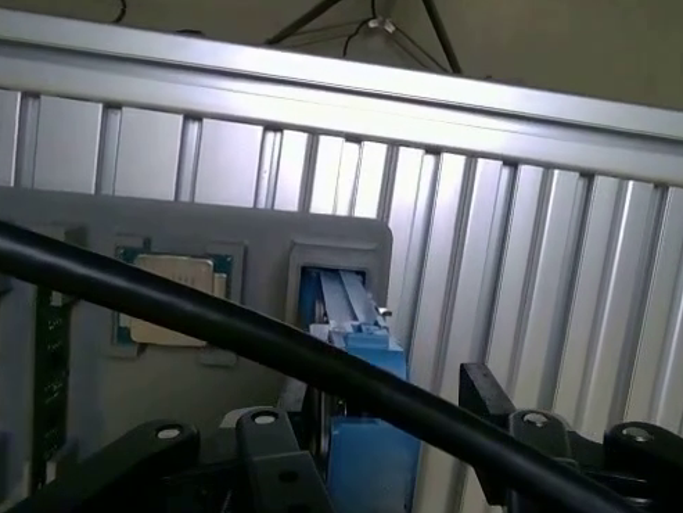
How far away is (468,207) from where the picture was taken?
275 mm

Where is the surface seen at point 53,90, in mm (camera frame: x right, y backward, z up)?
(-140, -260, 80)

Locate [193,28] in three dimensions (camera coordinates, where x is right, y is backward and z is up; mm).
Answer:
(-289, -1045, 445)

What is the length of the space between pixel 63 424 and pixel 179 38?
19.7 centimetres

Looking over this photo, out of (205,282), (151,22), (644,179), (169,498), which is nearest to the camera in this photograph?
(169,498)

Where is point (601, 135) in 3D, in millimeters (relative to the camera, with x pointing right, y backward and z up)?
(133, -273, 62)

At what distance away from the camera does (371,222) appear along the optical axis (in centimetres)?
27.2

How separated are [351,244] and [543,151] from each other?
109mm

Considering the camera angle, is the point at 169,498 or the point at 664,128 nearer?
the point at 169,498

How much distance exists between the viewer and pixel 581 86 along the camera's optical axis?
1.12m

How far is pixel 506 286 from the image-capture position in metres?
0.28

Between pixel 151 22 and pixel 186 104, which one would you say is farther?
pixel 151 22

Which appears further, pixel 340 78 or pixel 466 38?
pixel 466 38

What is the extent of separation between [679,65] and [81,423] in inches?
50.72

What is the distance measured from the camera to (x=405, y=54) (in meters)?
1.02

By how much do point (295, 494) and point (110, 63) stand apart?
0.24 meters

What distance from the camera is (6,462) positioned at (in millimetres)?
272

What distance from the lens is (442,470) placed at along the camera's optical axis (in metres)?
0.29

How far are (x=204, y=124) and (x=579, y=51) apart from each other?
1.08 metres

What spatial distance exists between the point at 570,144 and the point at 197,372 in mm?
220

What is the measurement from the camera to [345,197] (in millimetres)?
272

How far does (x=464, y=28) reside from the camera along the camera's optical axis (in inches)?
43.10

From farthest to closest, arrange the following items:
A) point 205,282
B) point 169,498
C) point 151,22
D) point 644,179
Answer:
1. point 151,22
2. point 644,179
3. point 205,282
4. point 169,498
